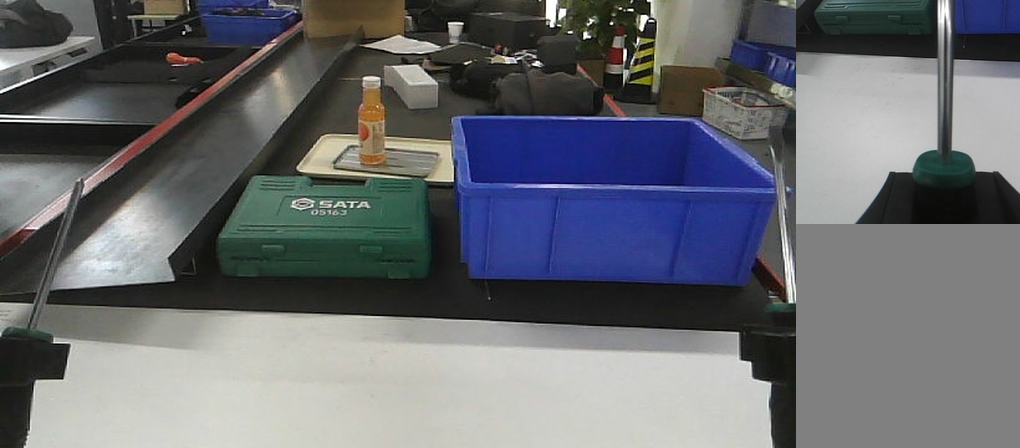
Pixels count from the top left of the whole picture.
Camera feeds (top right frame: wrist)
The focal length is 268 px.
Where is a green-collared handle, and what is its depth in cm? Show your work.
Position in the image: (943, 168)
Endpoints: (913, 168), (975, 171)
Apparent span = √((975 − 913)² + (171 − 168)²) = 62 px
Actual span ≈ 2.2 cm
Depth = focal length × actual span / apparent span = 268 × 2.2 / 62 = 9.5 cm
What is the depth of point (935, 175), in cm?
9.1
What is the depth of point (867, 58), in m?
0.795
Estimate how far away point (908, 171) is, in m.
0.542
